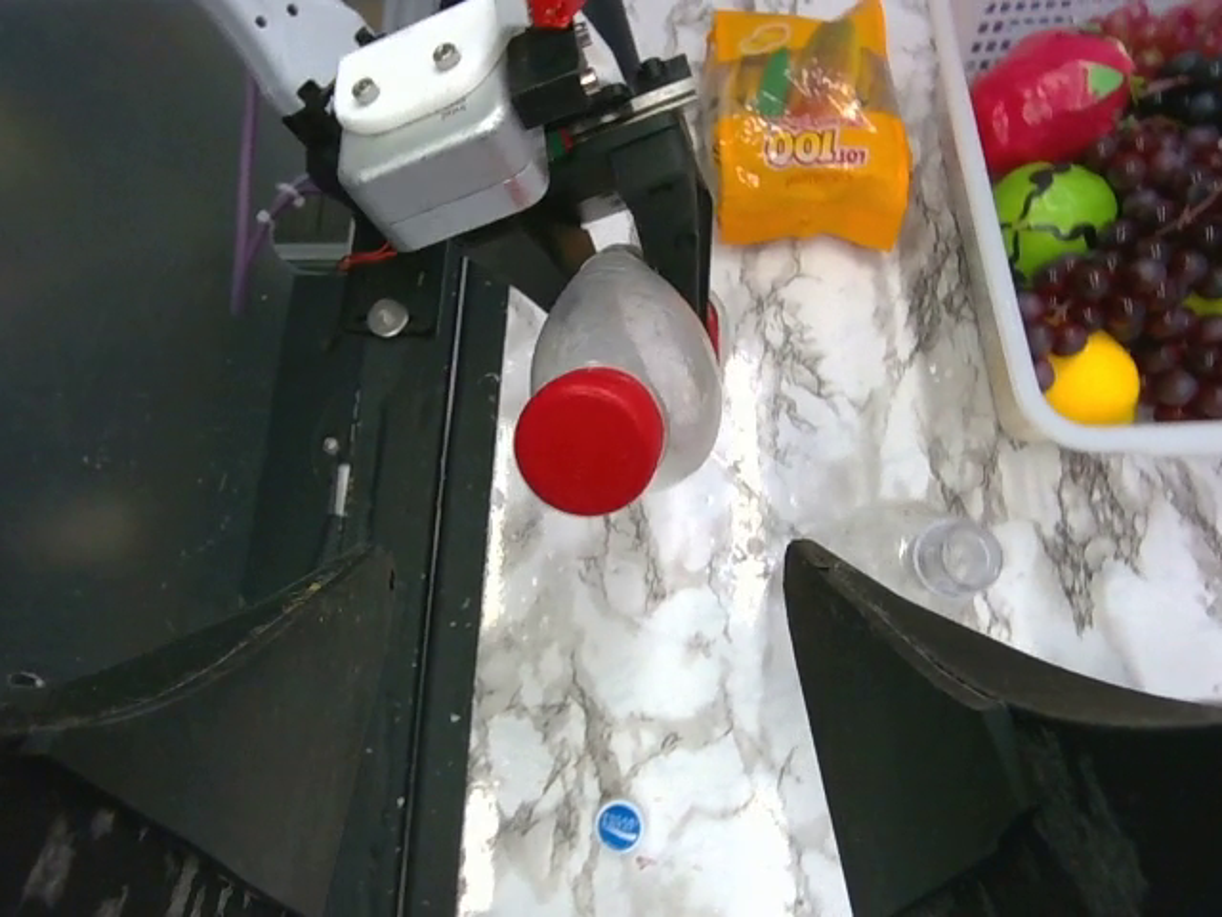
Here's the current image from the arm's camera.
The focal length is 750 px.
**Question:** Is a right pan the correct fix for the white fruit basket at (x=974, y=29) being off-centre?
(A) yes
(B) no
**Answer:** (A)

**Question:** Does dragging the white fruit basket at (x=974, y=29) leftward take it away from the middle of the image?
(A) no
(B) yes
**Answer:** (A)

